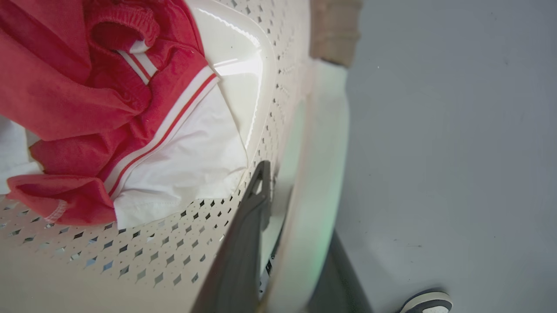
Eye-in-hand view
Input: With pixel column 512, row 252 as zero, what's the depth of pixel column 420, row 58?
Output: -82mm
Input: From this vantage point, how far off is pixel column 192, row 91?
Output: 227mm
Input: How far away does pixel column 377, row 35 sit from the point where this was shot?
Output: 391mm
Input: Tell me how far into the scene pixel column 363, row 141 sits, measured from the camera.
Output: 444mm
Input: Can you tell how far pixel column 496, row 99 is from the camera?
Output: 410mm
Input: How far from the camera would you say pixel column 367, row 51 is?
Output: 400mm
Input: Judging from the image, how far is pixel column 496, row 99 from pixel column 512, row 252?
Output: 378mm
